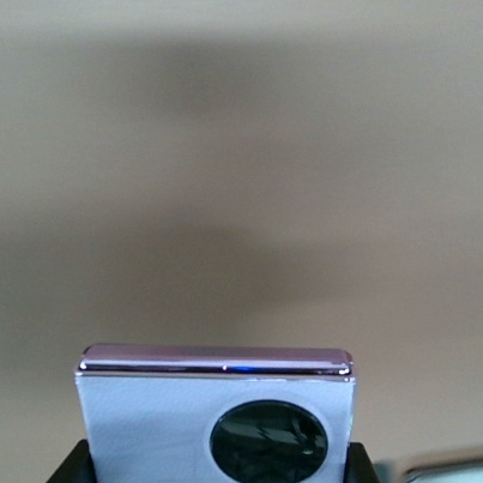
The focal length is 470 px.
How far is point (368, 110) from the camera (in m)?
0.239
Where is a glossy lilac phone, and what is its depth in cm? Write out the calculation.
Pixel: (216, 451)
Opposite edges: (92, 454), (345, 454)
Size in the image = 345 - 92 = 253 px
True size ≈ 7.4 cm
Distance = focal length * true size / size in the image = 470 * 7.4 / 253 = 13.7 cm
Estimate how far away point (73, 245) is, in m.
0.259
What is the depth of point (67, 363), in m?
0.301
